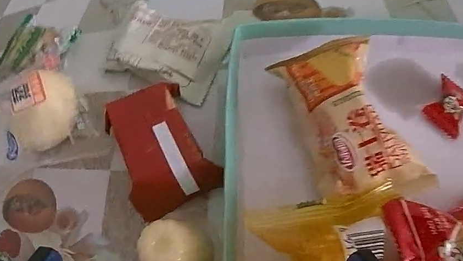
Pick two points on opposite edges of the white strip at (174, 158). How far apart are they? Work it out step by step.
Physical size ≈ 4.4 cm
Edge pixels: (157, 124), (192, 193)
Size in pixels = √((192 - 157)² + (193 - 124)²) = 77 px
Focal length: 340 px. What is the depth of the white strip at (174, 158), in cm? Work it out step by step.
Depth = focal length · physical size / size in pixels = 340 · 4.4 / 77 = 19.4 cm
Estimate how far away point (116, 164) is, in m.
0.219
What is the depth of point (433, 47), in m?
0.194
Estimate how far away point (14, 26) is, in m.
0.316
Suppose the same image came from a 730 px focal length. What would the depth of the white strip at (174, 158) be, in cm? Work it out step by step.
Depth = focal length · physical size / size in pixels = 730 · 4.4 / 77 = 41.7 cm
